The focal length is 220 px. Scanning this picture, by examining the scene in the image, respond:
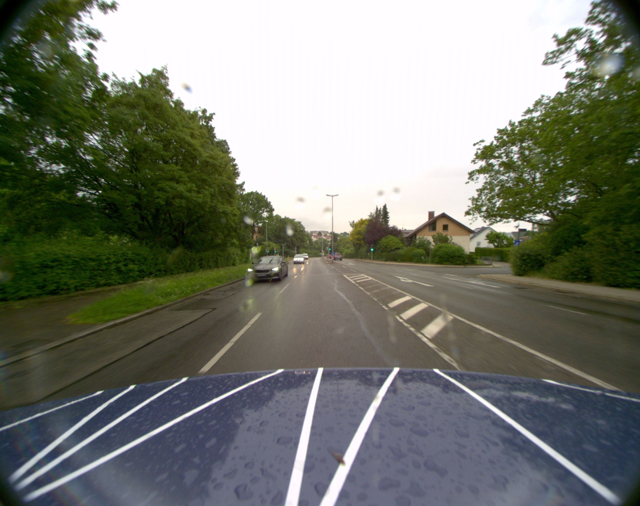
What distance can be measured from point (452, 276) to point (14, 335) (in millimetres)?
18945

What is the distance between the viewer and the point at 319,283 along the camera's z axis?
12214mm

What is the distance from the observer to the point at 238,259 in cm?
2757

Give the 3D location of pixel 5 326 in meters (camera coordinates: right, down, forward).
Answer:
(-7.26, 1.64, 5.16)

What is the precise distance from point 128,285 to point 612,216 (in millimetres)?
21861

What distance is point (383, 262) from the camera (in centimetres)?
3633

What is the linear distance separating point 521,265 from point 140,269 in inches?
855

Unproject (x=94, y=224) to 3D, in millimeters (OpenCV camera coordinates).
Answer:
(-10679, -1431, 10567)

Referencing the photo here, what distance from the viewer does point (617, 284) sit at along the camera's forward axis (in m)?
8.82

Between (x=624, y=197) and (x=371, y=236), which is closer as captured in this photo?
(x=624, y=197)

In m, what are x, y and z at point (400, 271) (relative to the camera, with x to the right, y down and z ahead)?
(6.92, 1.40, 19.72)

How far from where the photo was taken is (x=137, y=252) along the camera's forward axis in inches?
440

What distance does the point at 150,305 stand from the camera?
6728mm

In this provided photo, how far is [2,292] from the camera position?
617cm

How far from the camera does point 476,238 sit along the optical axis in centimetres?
7003

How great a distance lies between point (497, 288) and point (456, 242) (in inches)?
1117

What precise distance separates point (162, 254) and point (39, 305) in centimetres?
658

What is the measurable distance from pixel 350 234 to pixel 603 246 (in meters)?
54.9

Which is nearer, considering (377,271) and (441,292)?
(441,292)

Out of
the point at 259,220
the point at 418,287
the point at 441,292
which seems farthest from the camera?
the point at 259,220

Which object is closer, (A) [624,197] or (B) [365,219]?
(A) [624,197]

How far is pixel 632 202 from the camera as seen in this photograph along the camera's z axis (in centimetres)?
869

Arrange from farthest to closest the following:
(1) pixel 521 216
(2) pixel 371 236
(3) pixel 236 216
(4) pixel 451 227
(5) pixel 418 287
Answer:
(2) pixel 371 236 → (4) pixel 451 227 → (1) pixel 521 216 → (3) pixel 236 216 → (5) pixel 418 287
